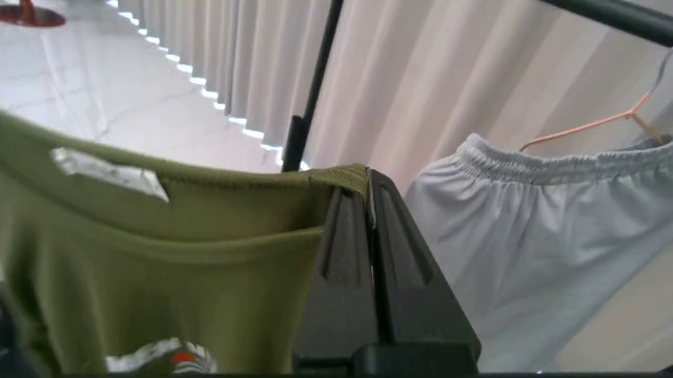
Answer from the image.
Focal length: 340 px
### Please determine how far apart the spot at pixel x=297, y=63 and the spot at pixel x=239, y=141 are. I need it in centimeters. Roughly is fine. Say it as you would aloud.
fifty-five centimetres

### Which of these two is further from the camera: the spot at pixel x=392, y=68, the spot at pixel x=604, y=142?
the spot at pixel x=392, y=68

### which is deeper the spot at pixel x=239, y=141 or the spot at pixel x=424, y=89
the spot at pixel x=239, y=141

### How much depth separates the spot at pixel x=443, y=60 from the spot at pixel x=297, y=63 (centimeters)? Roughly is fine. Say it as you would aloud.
fifty centimetres

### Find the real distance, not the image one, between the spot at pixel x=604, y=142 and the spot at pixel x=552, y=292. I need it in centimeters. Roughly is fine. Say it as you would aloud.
sixty-three centimetres

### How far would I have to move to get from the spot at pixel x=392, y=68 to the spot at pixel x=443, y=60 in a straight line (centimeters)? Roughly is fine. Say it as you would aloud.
twenty-two centimetres

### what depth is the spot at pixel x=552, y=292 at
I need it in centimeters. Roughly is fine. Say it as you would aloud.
fifty-one centimetres

